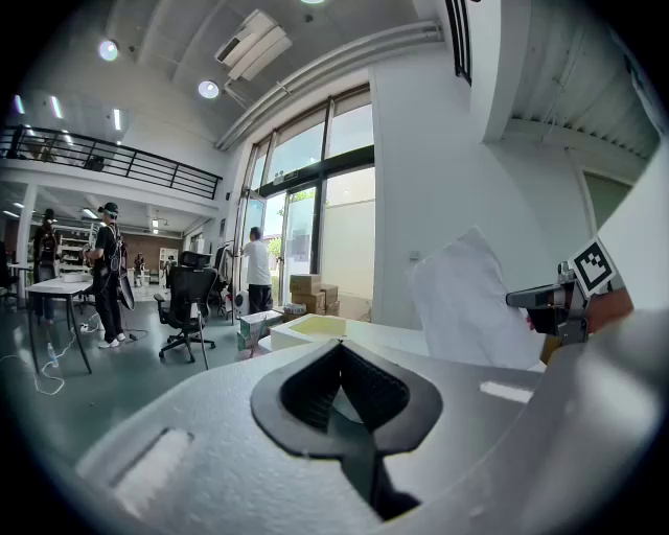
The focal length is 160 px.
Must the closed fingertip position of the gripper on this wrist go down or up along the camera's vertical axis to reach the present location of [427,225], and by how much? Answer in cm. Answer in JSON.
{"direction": "up", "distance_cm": 41.3}

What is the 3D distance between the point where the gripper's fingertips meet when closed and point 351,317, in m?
1.95

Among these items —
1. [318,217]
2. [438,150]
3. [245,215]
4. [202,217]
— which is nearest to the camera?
[438,150]

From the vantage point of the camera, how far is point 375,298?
1489 mm

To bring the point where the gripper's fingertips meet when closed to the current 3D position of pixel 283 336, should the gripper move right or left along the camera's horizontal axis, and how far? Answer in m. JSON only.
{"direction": "left", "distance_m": 0.229}

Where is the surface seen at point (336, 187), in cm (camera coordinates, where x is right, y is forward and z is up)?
(-0.9, 219.5, 114.1)

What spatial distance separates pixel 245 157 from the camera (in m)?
3.46

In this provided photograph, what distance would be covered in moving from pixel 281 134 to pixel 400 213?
3781 millimetres

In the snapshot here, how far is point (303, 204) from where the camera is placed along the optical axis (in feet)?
8.17

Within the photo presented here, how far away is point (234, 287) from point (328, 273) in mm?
1885

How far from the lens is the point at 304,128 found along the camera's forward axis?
269.8 cm

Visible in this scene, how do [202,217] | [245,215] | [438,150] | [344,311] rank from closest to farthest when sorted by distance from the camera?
[438,150]
[344,311]
[245,215]
[202,217]

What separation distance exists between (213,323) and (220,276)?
0.86 metres

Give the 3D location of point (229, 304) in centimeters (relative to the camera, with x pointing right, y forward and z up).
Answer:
(-201.9, 259.9, -75.5)

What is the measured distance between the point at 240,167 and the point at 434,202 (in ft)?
14.84

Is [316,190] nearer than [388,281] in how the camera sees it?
No

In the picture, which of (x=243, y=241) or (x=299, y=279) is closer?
(x=299, y=279)

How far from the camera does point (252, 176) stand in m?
3.60

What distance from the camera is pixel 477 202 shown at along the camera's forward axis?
1.08 meters

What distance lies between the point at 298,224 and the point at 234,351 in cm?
205.3

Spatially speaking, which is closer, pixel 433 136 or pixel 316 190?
pixel 433 136

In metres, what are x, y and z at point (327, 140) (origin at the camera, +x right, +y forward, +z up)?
(-0.151, 2.251, 2.088)

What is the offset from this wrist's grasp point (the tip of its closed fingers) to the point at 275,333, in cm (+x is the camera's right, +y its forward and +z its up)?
(-27.5, 52.1, -24.9)

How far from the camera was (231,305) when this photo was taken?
8.602 feet

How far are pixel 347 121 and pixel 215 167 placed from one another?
423.0 centimetres

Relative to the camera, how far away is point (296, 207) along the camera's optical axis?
2577mm

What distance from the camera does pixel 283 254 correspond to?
102.38 inches
